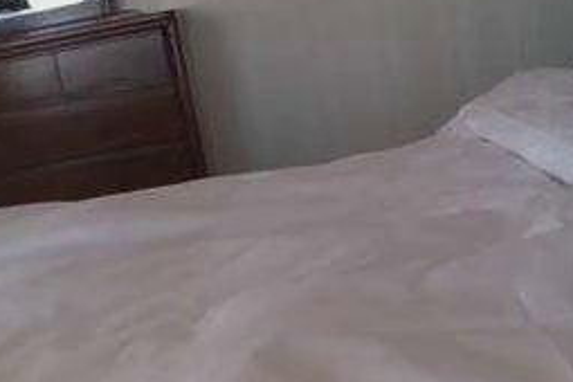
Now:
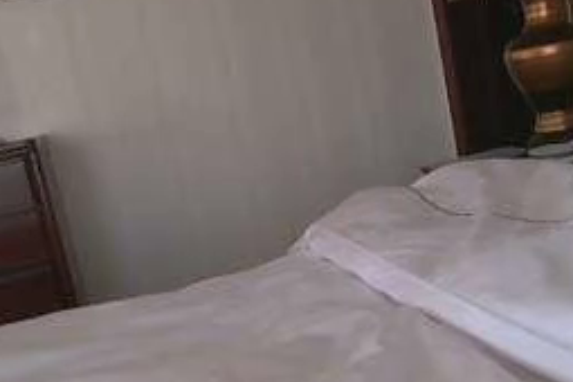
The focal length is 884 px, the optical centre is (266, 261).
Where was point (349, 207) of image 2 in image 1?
[509, 87]
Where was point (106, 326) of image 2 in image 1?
[255, 194]
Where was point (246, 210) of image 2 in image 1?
[381, 95]
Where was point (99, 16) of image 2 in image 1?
out of view
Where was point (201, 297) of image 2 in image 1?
[351, 171]
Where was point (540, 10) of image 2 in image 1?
out of view
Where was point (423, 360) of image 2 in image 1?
out of view
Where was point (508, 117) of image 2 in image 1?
out of view
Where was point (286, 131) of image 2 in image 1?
[429, 14]
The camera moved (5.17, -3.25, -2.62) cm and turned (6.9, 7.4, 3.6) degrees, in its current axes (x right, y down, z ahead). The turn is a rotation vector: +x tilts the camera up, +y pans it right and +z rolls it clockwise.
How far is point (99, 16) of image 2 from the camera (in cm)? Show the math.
In image 1: out of view, so can't triangulate
Estimated depth ≈ 318.2 cm
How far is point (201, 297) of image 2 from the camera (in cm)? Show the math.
In image 1: (351, 171)
Lens distortion: small
Without the rotation = (351, 171) rotated by (-6.9, -7.4, -3.6) degrees = (234, 276)
Parallax in x = 234 − 201 = 33 px
Pixels from centre = 234 − 266 = -32 px
Depth = (focal length × move right − pixels from centre × move ahead) / parallax = (884 × 5.17 − (-32) × (-2.62)) / 33 = (4570.28 − 83.84) / 33 = 4486.44 / 33 = 136.0 cm
